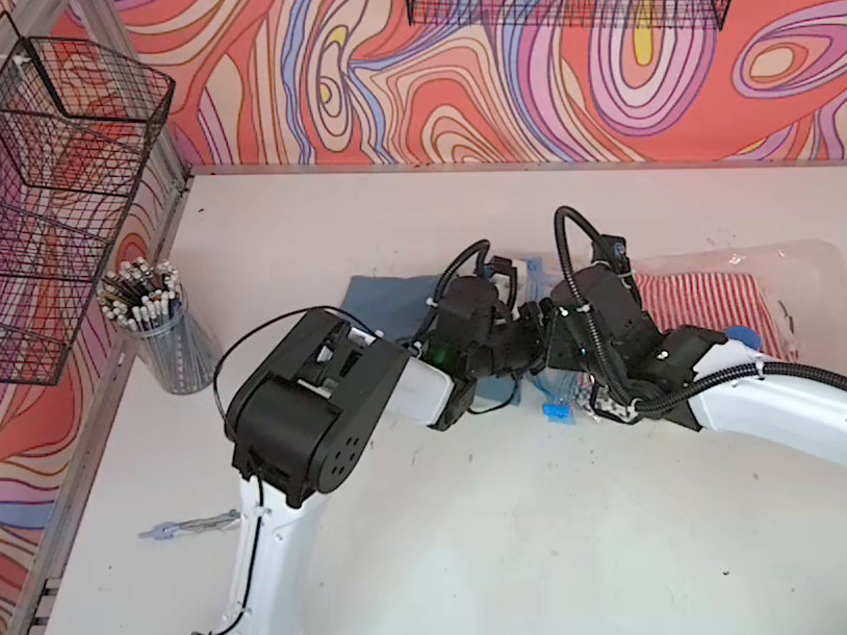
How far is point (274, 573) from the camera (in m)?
0.60
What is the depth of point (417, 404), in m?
0.76
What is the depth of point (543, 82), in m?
1.15
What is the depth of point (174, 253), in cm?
113.4
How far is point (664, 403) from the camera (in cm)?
63.5
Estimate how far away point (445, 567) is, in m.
0.84
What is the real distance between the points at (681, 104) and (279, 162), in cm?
65.6
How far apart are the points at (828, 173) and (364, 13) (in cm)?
78.8
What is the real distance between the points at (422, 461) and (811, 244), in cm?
64.3
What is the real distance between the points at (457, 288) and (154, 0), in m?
0.60
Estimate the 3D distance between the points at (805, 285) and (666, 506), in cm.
38.4
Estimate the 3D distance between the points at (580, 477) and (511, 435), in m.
0.10
